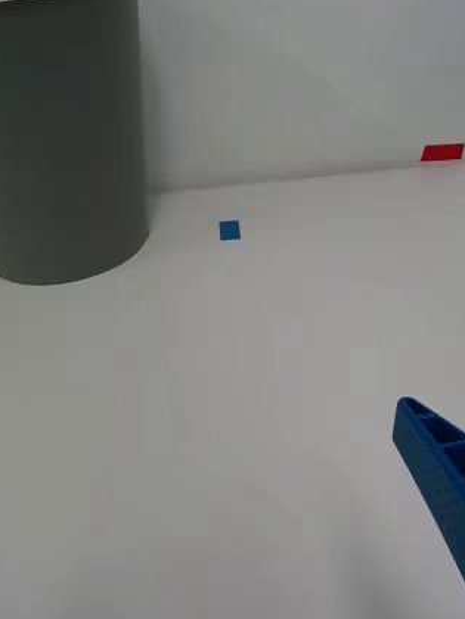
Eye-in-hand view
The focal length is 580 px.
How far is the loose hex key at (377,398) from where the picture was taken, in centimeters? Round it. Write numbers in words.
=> not in this picture
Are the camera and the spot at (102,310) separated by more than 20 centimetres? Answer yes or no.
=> yes
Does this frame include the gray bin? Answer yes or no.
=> yes
